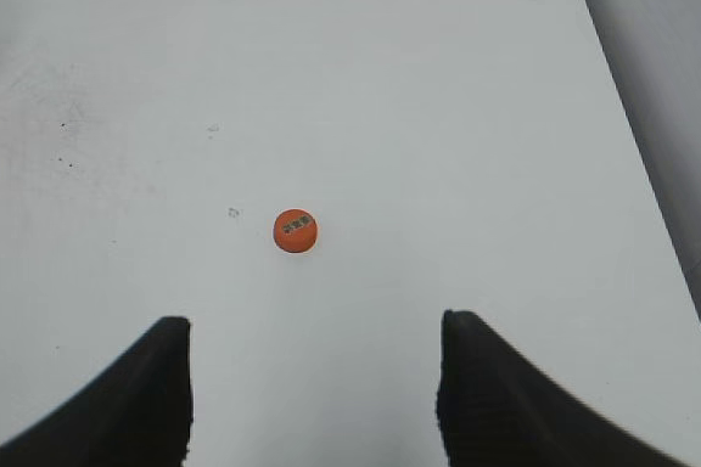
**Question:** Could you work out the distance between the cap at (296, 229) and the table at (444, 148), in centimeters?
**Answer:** approx. 14.9 centimeters

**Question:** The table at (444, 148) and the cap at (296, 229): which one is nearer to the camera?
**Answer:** the cap

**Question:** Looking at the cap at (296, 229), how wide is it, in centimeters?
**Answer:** approx. 2.8 centimeters

